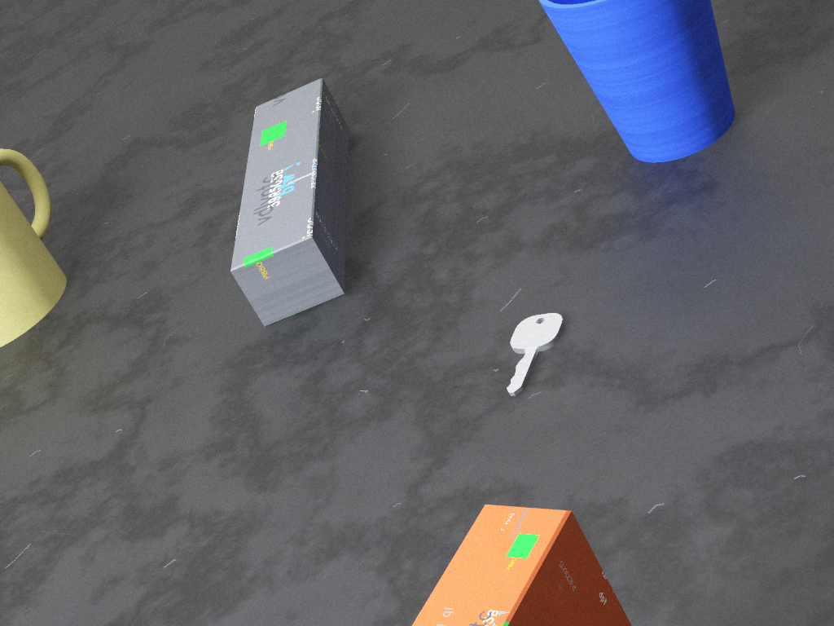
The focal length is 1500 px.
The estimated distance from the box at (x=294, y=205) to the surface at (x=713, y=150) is twenty-one centimetres.
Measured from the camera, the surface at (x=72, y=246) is ninety-three centimetres away.
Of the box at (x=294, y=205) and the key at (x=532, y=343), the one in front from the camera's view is the key.
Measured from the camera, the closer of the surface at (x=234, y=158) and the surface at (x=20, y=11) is the surface at (x=234, y=158).
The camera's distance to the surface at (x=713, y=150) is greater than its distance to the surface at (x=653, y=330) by nine centimetres.
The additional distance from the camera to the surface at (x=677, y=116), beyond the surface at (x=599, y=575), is twenty-seven centimetres.
